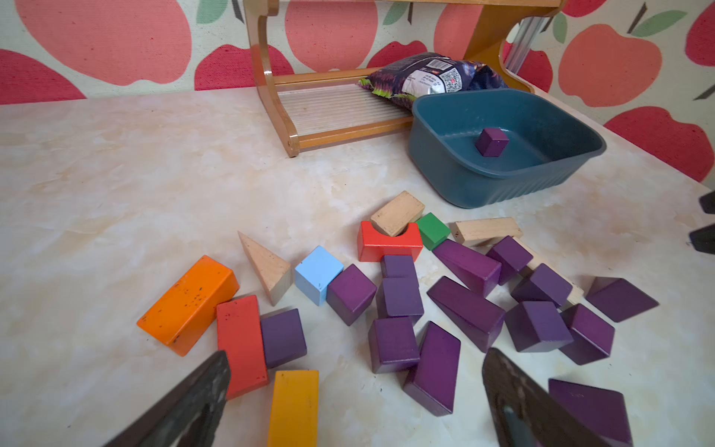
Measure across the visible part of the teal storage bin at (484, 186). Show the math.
Physical size ≈ 24.4 cm
Edge pixels: (408, 154), (602, 138)
Apparent size = √((602 − 408)² + (154 − 138)²) = 195 px
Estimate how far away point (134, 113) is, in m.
0.353
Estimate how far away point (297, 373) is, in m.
0.169
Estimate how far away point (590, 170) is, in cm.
40.3
